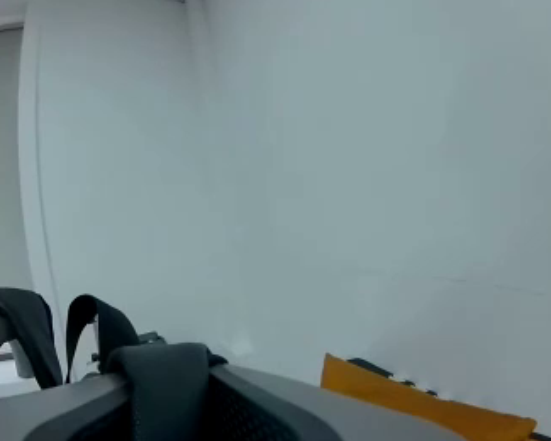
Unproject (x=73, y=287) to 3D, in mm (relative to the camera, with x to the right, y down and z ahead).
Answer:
(-1010, 335, 1002)

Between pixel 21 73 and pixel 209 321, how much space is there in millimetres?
1844

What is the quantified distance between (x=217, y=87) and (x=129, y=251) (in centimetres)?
105.3

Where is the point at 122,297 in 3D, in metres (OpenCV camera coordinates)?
(-0.794, 0.410, 1.149)

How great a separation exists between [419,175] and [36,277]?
160.6cm

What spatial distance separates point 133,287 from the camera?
3.887ft

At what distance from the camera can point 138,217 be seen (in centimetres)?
122.5

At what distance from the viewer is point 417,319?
66.8 centimetres

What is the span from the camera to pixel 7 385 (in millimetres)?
703

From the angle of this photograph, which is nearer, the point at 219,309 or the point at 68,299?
the point at 68,299

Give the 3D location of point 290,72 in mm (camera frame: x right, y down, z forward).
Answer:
(81, -564, 952)

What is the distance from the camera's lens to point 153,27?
52.12 inches

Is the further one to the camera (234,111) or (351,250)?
(234,111)

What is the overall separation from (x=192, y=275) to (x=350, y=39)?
1.293 meters

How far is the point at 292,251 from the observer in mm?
1056

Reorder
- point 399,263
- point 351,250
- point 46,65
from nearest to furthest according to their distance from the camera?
1. point 399,263
2. point 351,250
3. point 46,65

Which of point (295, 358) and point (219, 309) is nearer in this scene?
point (295, 358)

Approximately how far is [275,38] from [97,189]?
1.101 meters

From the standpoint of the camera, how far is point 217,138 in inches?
55.68

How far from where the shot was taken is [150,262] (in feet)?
4.091

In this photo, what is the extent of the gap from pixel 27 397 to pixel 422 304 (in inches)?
31.17

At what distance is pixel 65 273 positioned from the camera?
0.984m

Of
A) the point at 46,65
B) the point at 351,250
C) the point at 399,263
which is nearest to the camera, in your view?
the point at 399,263
